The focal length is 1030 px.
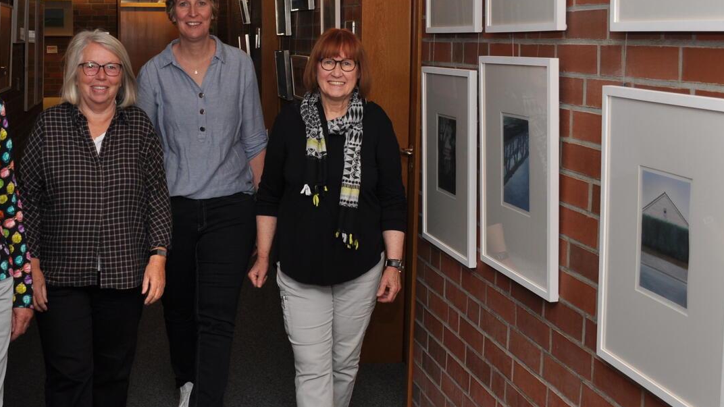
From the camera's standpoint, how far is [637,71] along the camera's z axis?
2.37 meters

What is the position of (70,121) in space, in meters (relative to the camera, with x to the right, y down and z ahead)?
(-1.00, -0.28, 3.44)

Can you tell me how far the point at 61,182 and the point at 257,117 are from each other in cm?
108

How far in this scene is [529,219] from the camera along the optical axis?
301 cm

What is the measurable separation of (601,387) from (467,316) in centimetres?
112

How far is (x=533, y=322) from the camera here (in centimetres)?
306

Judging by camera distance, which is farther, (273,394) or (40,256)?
(273,394)

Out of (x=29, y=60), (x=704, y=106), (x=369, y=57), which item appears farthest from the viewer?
(x=29, y=60)

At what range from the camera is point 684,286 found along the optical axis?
2.17 m

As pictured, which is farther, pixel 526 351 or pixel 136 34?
pixel 136 34

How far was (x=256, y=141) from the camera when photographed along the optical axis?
4.25 metres

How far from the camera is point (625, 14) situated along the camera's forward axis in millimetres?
2386

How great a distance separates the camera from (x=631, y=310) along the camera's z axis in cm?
240

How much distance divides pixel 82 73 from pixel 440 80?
129cm

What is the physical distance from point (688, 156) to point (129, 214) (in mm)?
2016

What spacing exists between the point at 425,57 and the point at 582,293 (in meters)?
1.65

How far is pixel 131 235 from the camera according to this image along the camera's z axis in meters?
3.51

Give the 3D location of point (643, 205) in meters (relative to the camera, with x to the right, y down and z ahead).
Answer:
(0.61, 0.00, 2.32)

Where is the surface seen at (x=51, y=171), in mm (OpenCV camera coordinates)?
(-1048, -110, 3391)

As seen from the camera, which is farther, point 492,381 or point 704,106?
point 492,381

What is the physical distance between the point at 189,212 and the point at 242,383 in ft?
4.63

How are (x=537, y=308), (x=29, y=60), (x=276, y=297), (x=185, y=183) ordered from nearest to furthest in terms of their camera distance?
(x=537, y=308)
(x=185, y=183)
(x=276, y=297)
(x=29, y=60)

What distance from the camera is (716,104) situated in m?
2.00
